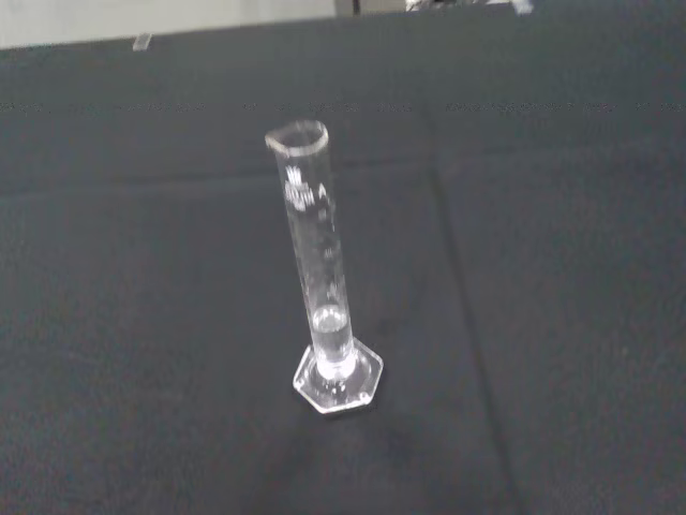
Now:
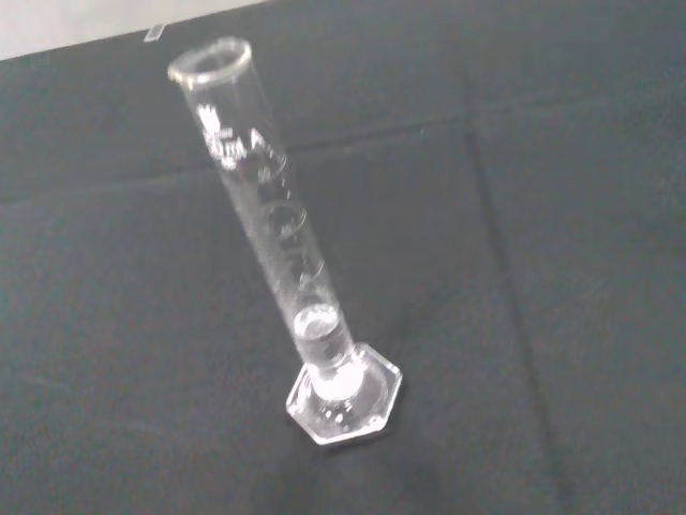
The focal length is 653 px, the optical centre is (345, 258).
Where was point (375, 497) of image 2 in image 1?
[365, 453]
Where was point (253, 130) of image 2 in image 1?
[320, 185]
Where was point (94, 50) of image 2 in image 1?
[83, 51]
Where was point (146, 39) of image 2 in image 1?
[134, 47]
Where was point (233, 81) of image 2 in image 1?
[316, 154]
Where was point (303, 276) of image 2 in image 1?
[332, 286]
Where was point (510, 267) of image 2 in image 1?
[465, 285]
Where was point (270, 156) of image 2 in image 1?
[327, 202]
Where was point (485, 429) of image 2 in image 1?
[446, 406]
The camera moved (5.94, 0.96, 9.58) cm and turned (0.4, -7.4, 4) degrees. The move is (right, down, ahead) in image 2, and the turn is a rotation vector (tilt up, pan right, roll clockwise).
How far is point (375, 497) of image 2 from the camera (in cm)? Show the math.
Same point in image 1: (365, 453)
Lens distortion: small
With the camera's turn undone = (365, 453) rotated by (-0.4, 7.4, -4) degrees = (464, 456)
Shift in x = 464 - 375 = 89 px
Pixels from centre = 464 - 345 = 119 px
Depth = (focal length · move right - pixels from centre · move ahead) / shift = (653 · 5.94 - 119 · 9.58) / 89 = (3878.82 - 1140.02) / 89 = 2738.8 / 89 = 30.8 cm
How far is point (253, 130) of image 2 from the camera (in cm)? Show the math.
Same point in image 1: (320, 185)
Lens distortion: small
With the camera's turn undone = (320, 185) rotated by (-0.4, 7.4, -4) degrees = (400, 188)
Shift in x = 400 - 253 = 147 px
Pixels from centre = 400 - 345 = 55 px
Depth = (focal length · move right - pixels from centre · move ahead) / shift = (653 · 5.94 - 55 · 9.58) / 147 = (3878.82 - 526.9) / 147 = 3351.92 / 147 = 22.8 cm
